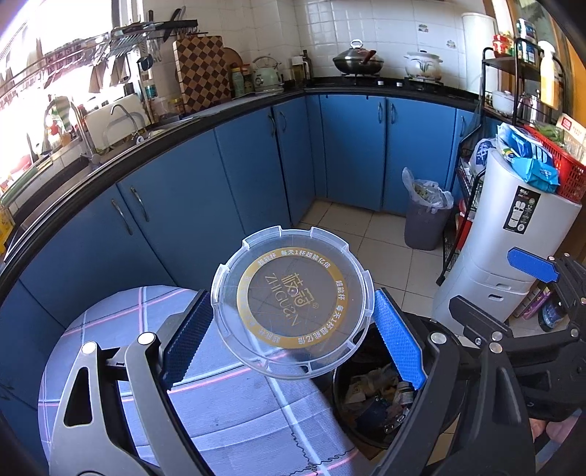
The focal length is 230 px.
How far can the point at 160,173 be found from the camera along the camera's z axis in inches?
21.29

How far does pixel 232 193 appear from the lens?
83.4 cm

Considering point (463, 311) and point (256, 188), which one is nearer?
point (463, 311)

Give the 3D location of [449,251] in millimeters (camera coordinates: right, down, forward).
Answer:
(754, 76, 891)

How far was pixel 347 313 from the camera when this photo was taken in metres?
0.108

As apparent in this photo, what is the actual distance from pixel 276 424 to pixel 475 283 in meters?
0.726

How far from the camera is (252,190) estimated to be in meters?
0.931

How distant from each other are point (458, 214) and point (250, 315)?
4.141 feet

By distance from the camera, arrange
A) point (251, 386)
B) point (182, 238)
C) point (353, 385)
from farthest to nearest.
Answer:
point (182, 238) > point (353, 385) > point (251, 386)

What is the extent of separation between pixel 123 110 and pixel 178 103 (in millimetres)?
312

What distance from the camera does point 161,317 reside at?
11.49 inches

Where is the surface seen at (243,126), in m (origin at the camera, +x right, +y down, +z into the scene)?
(-0.184, -0.419, 0.782)

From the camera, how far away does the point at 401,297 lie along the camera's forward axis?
35.95 inches

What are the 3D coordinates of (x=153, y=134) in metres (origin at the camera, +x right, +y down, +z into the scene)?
(-0.478, -0.350, 0.618)

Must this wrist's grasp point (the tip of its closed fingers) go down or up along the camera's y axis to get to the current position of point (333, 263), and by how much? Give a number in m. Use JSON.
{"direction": "up", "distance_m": 0.020}

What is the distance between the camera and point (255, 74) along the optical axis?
3.903ft

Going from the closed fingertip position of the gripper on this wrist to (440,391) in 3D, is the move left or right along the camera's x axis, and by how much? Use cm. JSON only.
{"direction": "right", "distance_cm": 4.3}

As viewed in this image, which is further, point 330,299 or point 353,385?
point 353,385

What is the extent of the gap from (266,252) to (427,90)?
1420 millimetres

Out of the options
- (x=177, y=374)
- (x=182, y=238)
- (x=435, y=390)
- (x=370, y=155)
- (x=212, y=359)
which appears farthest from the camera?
(x=370, y=155)

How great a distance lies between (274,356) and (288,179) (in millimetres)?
1128

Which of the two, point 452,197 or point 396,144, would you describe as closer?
point 452,197

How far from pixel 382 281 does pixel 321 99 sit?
1011mm

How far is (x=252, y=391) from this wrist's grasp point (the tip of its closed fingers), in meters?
0.164

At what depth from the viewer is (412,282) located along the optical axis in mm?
965

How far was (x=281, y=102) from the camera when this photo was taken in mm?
940

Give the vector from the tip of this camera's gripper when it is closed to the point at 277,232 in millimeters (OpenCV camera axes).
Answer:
(-8, -37, 4)
